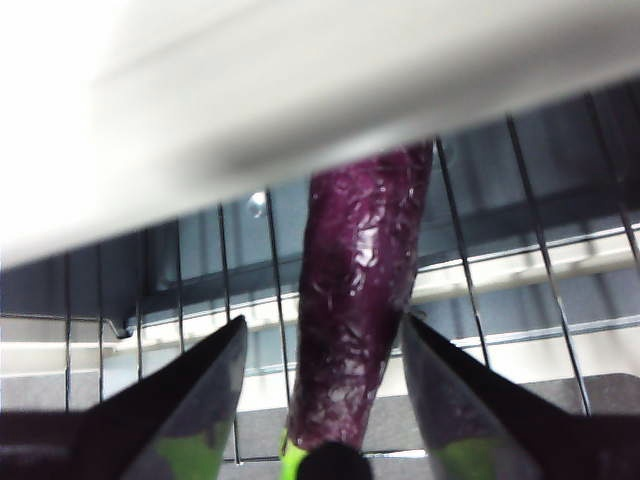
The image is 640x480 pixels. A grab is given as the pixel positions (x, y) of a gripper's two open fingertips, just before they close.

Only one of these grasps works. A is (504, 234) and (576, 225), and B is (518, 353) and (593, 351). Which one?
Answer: A

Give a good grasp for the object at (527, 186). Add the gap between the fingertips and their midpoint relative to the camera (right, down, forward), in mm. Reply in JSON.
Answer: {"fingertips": [[502, 237], [579, 225]], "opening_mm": 27, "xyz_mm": [81, -3, 173]}

